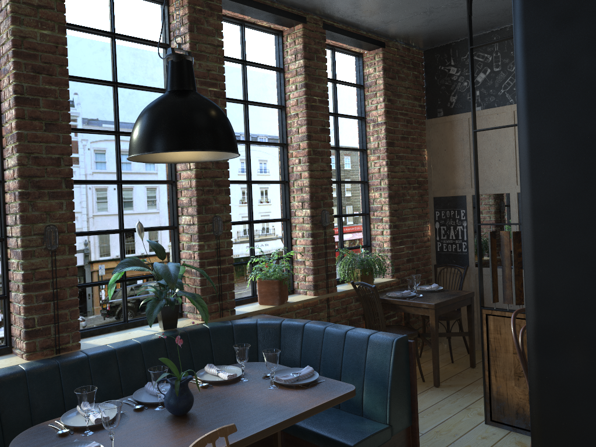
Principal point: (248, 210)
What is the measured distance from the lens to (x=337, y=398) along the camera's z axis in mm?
2526

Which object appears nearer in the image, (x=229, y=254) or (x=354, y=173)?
(x=229, y=254)

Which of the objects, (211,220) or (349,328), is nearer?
(349,328)

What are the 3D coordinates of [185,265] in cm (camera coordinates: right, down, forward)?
(-43, 38, 350)

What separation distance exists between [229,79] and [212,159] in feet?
6.01

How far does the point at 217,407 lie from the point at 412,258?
3.66m

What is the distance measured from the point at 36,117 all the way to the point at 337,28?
9.81ft

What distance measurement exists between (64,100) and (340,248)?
3.01 metres

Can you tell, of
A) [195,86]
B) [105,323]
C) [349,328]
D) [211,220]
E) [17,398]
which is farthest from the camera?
[211,220]

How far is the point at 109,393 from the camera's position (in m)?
2.93

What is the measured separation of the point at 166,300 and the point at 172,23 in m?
2.03

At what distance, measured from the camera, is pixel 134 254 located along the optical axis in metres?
3.64

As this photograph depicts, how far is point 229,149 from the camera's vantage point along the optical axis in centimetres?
228

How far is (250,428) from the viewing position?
7.26 feet

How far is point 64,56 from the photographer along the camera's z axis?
10.1ft

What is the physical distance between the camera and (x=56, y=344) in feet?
9.75

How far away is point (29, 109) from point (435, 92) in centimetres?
442

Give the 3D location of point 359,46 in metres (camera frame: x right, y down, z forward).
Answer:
(1.12, -1.66, 5.20)

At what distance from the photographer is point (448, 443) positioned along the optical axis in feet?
11.1

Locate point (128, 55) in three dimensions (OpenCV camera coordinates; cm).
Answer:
(-86, -111, 366)

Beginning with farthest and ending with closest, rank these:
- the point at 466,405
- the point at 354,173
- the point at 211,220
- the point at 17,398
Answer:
the point at 354,173 → the point at 466,405 → the point at 211,220 → the point at 17,398

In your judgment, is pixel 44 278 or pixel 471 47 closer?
pixel 44 278

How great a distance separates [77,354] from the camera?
293 centimetres
